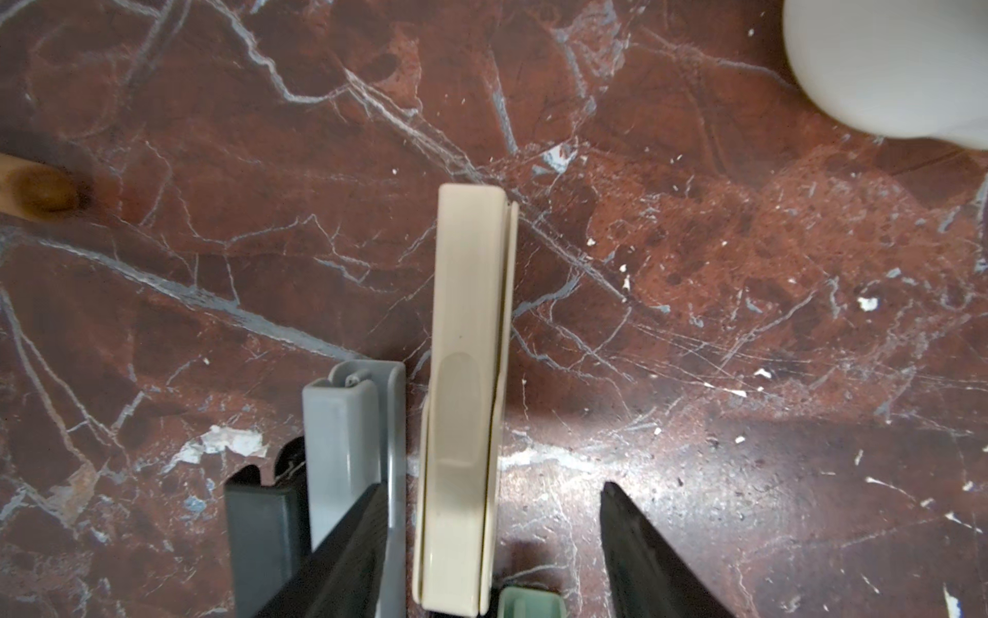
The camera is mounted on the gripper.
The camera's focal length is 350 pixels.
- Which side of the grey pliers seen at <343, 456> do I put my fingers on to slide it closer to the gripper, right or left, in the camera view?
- left
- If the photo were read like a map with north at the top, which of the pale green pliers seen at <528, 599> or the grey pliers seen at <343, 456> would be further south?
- the pale green pliers
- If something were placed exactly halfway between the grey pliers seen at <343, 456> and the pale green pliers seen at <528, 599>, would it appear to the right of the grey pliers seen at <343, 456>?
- yes
